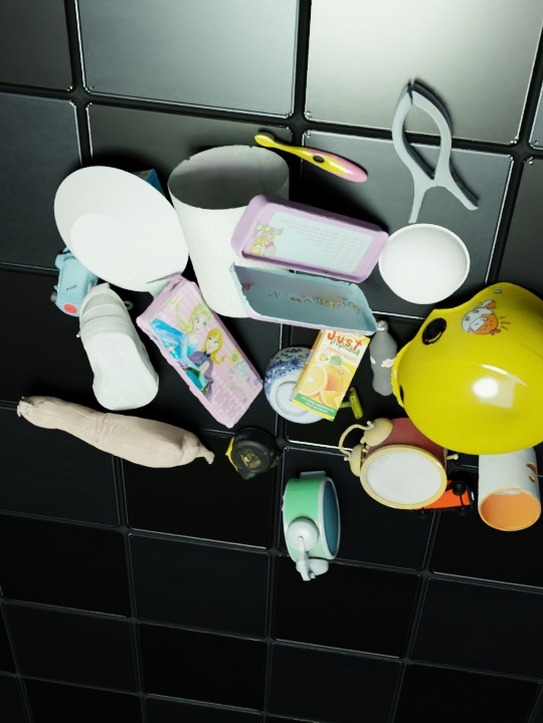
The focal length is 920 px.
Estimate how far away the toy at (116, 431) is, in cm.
132.7
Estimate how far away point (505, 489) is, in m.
1.232
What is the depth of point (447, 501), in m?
1.320
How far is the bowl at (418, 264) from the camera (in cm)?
111.3
